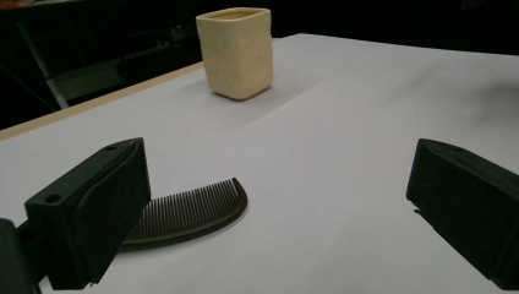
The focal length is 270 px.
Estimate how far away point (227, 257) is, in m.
0.18
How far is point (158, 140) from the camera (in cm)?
31.6
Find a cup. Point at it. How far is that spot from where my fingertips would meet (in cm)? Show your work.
Where the fingertips would meet: pixel (283, 151), depth ≈ 11.2 cm
Cup: pixel (236, 52), depth ≈ 33.7 cm
Ahead = object depth − fingertip depth = 33.7 − 11.2 = 22.5 cm
Right of the fingertips ≈ -3.9 cm
Down from the fingertips ≈ -12.3 cm
Distance = √(ahead² + right² + down²) = √(22.5² + (-3.9)² + (-12.3)²) = 25.9 cm
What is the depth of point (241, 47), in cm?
33.6
